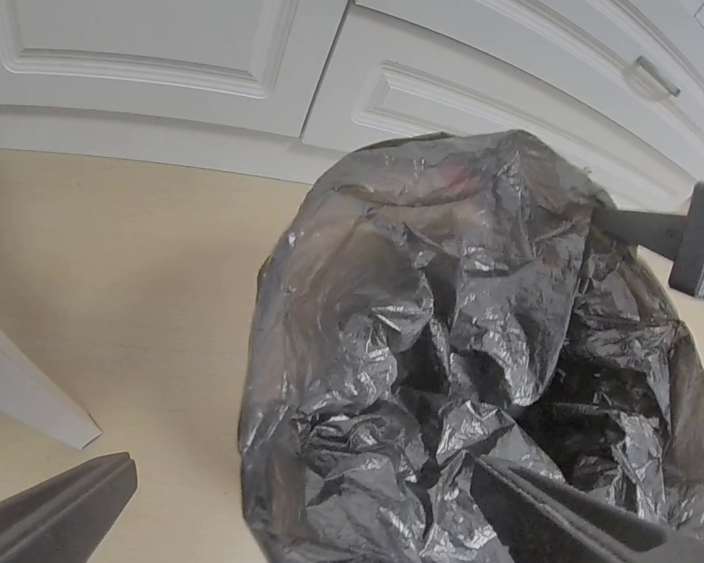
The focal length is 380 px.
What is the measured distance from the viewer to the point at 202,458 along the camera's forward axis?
0.305 metres

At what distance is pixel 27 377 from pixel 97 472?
10.8cm

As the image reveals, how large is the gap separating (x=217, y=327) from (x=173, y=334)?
0.150 feet

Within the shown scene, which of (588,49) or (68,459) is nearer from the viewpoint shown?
(68,459)

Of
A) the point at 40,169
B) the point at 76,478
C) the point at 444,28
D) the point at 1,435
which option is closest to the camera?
the point at 76,478

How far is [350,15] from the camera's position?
1.034 feet

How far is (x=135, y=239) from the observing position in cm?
38.3

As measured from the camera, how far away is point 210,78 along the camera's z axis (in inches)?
13.82

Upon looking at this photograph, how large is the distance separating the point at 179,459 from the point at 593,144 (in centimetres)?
66.6

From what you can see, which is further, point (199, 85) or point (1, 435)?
point (199, 85)

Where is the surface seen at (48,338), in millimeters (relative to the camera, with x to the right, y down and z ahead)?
(-293, 57, 292)

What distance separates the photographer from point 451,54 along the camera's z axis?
0.364 m

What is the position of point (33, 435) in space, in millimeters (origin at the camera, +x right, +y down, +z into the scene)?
(-278, 140, 247)

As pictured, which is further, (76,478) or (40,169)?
(40,169)

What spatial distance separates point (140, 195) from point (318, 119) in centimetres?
23.8

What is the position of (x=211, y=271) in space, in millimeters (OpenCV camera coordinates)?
(-157, -12, 403)

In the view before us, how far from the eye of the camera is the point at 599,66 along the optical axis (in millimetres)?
377

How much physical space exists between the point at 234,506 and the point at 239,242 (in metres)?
0.289

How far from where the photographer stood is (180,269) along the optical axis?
0.389 metres

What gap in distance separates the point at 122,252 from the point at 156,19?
9.72 inches

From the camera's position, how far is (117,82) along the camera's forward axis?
324 millimetres

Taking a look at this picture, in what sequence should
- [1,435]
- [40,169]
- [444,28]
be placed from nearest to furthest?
[1,435]
[444,28]
[40,169]

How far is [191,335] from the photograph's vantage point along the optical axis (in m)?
0.359
